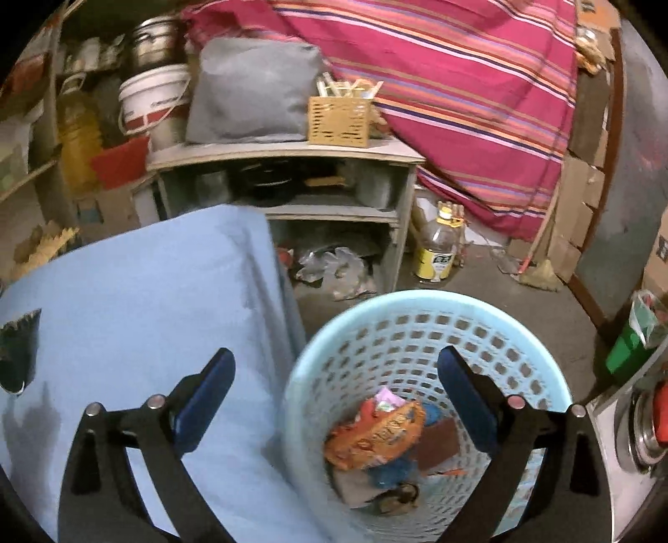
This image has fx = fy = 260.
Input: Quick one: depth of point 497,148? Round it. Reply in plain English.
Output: About 34 inches.
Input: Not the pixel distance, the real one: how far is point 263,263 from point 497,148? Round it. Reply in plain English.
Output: Roughly 43 inches.
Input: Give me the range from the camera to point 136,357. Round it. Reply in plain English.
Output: It's roughly 7 inches from the lens.
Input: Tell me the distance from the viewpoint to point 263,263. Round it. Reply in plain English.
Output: I'd say 14 inches.
